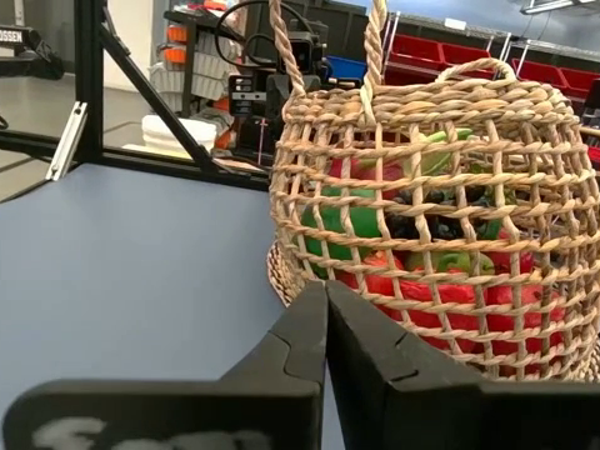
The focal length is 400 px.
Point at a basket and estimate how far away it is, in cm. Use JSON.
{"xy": [454, 223], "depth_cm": 26.7}
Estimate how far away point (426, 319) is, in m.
0.28
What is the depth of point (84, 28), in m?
0.63
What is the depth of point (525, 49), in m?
4.04
